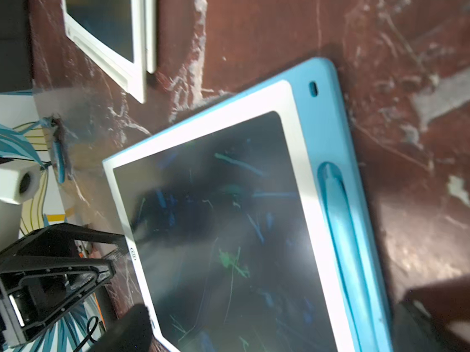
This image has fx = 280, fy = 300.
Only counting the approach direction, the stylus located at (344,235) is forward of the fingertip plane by 1.5 cm.
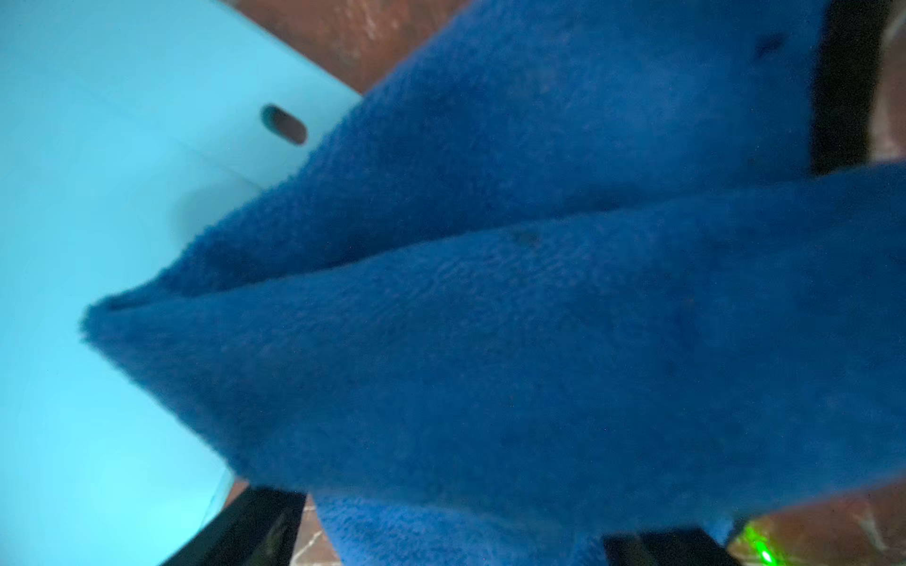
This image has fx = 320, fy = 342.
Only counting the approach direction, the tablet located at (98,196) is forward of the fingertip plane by 0.6 cm.
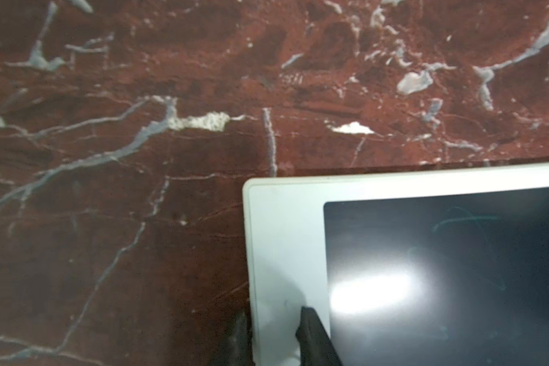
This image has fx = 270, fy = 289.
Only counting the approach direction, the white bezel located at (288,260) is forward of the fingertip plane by 0.8 cm.
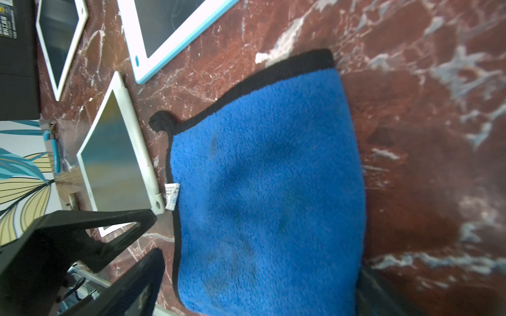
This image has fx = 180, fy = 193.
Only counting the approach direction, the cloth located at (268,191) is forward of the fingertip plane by 2.0 cm.
